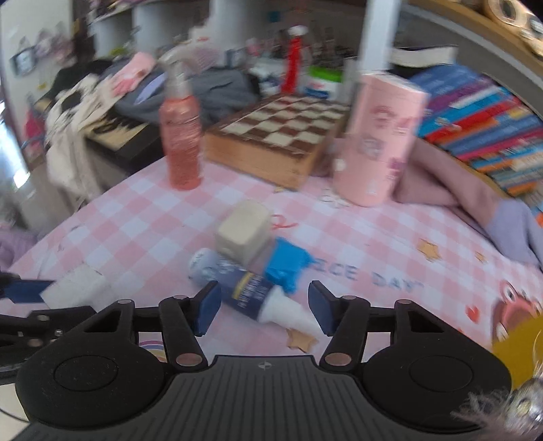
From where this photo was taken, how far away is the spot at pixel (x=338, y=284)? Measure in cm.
22.6 centimeters
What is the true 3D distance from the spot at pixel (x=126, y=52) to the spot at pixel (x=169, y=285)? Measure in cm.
102.8 centimeters
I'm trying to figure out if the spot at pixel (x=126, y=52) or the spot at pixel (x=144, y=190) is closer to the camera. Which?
the spot at pixel (x=144, y=190)
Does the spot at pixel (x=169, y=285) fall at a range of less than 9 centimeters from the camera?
no
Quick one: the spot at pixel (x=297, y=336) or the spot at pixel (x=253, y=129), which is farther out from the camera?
the spot at pixel (x=253, y=129)
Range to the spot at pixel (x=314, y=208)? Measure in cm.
29.7 centimeters
